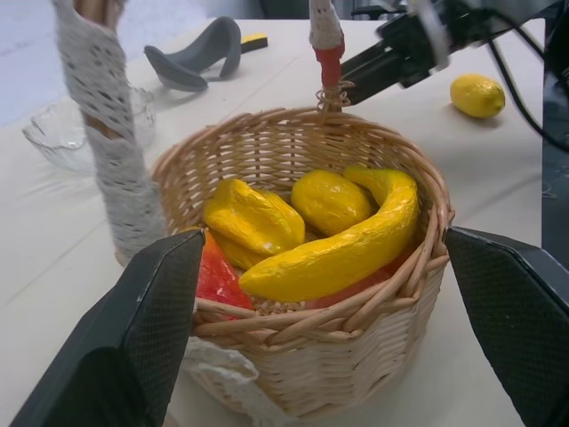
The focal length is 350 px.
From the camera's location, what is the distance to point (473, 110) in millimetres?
423

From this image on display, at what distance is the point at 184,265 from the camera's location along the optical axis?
0.281ft

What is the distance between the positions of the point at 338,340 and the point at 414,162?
14.4 cm

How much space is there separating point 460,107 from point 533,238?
0.705ft

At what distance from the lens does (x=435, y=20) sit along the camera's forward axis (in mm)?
254

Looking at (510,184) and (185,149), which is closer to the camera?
(185,149)

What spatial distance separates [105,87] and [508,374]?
0.129 m

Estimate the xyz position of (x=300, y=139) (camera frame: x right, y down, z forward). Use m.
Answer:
(0.012, -0.062, 0.287)

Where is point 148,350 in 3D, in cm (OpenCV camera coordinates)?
(-2.5, 2.5, 6.3)

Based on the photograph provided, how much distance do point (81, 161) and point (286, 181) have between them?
0.996 feet

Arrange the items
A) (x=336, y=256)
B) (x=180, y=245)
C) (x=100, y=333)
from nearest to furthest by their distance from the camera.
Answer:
(x=100, y=333) → (x=180, y=245) → (x=336, y=256)

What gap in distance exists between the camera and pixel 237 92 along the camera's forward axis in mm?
575

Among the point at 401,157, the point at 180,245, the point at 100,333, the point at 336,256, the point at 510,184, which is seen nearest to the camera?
the point at 100,333

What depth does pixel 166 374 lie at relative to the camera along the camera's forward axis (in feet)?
0.232

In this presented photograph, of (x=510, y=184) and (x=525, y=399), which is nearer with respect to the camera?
(x=525, y=399)

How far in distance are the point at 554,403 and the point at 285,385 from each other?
0.402 ft

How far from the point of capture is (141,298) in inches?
2.49

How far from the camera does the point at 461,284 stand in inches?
3.62

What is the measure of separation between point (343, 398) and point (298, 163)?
0.597ft

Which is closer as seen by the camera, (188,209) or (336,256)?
(336,256)

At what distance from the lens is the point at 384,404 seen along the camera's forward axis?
0.684ft

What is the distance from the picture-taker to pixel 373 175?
0.260 metres

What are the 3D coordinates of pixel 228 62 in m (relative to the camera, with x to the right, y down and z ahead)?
(-0.100, -0.275, 0.630)
